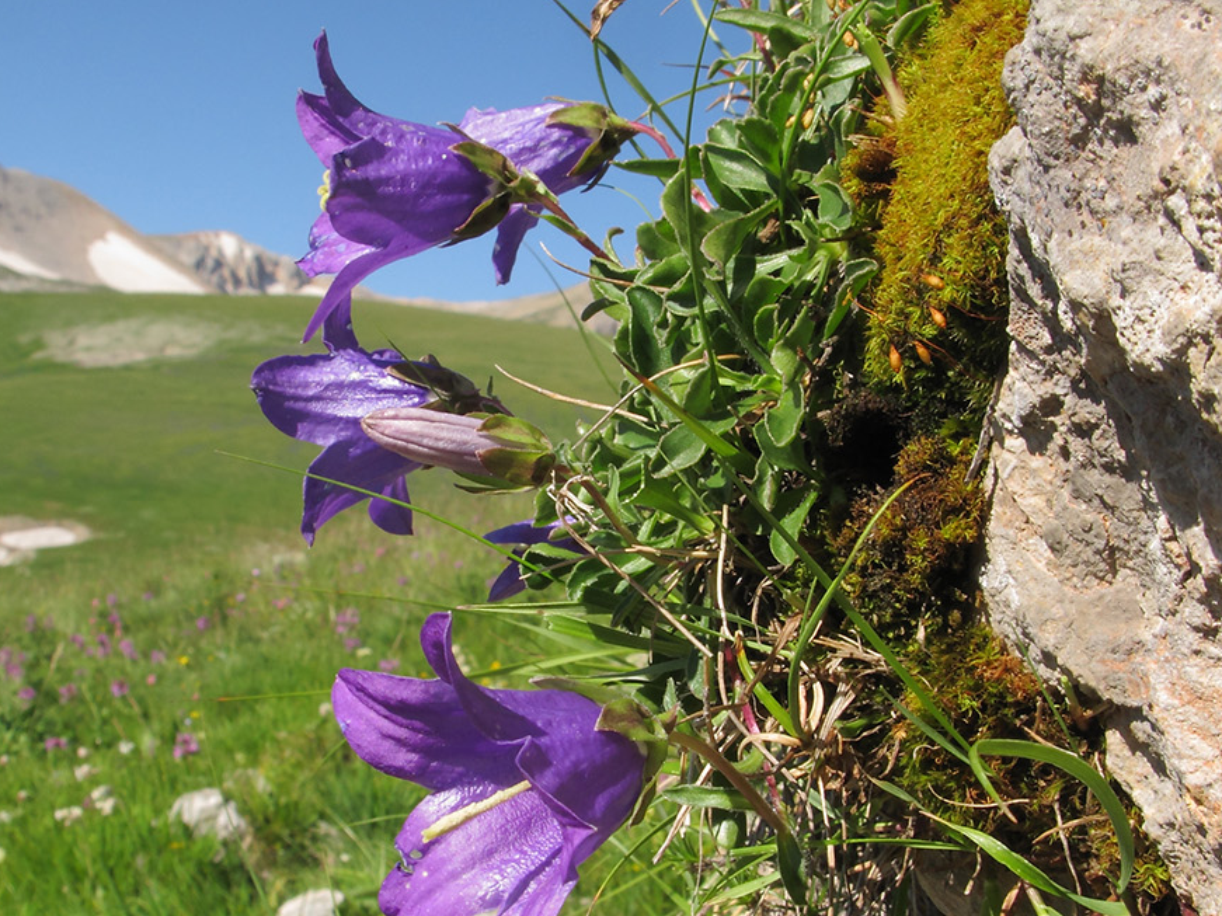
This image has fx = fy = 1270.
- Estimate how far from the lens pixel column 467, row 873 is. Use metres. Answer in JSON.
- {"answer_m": 0.149}
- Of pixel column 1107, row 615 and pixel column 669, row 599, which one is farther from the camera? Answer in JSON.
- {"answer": "pixel column 669, row 599"}
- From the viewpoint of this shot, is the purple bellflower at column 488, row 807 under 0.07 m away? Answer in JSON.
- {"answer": false}
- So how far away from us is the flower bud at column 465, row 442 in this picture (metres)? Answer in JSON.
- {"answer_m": 0.160}
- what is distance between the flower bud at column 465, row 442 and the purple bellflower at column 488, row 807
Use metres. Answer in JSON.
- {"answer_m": 0.045}
